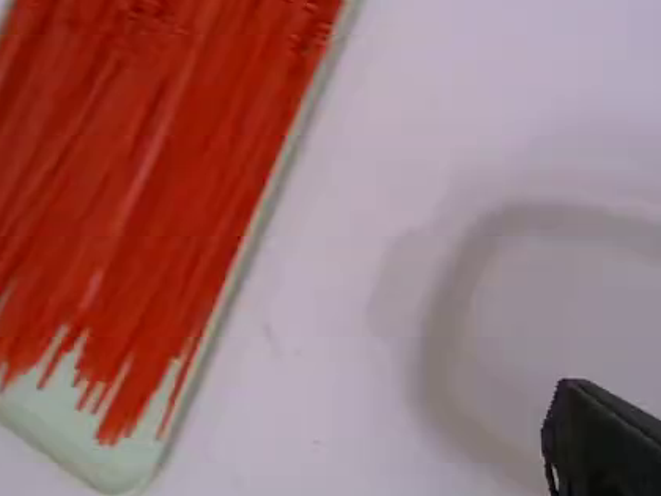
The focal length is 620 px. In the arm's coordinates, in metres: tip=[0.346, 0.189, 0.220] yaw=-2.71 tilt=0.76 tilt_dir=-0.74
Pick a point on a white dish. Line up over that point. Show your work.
White dish: at (597, 312)
Going straight down, the gripper lands at: (426, 363)
Gap right in the picture ≈ 0.084 m
Gap up in the picture ≈ 0.024 m
Picture right, in the arm's axes = (cos(yaw), sin(yaw)) = (cos(-2.71), sin(-2.71)) = (-0.908, -0.418)
Picture up, in the arm's axes = (-sin(yaw), cos(yaw)) = (0.418, -0.908)
Move = gap right · picture right + gap up · picture up = 0.084 · (-0.908, -0.418) + 0.024 · (0.418, -0.908) = (-0.066, -0.057) m
Goal = tip + move = (0.346, 0.189) + (-0.066, -0.057) = (0.280, 0.132) m
Distance to move = √((-0.066)² + (-0.057)²) = 0.087 m
Lined up before moving (within 0.02 m)? 0.087 ≥ 0.02, so no
